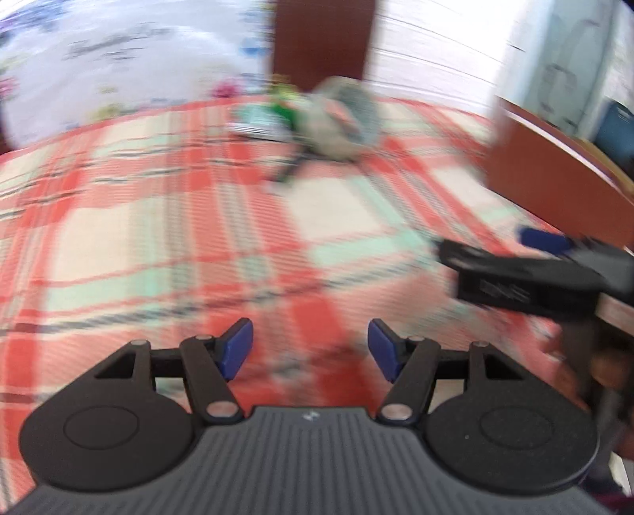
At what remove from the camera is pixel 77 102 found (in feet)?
0.992

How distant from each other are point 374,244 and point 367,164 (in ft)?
0.410

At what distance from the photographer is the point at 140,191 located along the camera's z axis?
0.224 m

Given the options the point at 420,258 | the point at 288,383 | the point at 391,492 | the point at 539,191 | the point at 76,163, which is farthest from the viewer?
the point at 539,191

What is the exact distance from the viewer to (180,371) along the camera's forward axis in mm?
86

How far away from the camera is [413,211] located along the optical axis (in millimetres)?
257

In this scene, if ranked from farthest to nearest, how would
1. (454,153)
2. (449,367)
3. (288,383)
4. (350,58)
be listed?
(350,58), (454,153), (288,383), (449,367)

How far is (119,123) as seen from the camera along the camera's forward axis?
1.041ft

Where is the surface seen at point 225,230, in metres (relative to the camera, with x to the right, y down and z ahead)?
(-0.060, -0.017, 0.206)

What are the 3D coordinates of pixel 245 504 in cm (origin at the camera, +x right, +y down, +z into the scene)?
(-1.1, 4.1, 3.5)

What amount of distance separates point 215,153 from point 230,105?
142mm

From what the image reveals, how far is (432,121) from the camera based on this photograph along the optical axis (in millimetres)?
434

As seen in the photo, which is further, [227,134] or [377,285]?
[227,134]

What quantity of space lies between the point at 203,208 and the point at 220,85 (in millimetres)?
296

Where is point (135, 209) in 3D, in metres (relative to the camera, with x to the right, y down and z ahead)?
(-0.140, -0.036, 0.208)

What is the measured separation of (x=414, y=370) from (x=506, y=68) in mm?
902

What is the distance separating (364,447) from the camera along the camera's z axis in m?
0.049

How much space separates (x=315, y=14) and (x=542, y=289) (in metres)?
0.483

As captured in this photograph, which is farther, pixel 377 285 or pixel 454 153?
pixel 454 153

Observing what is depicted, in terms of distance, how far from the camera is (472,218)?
0.266m

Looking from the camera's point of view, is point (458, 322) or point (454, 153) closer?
point (458, 322)

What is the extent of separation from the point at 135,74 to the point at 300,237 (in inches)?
14.77

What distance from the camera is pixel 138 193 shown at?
22.2 centimetres
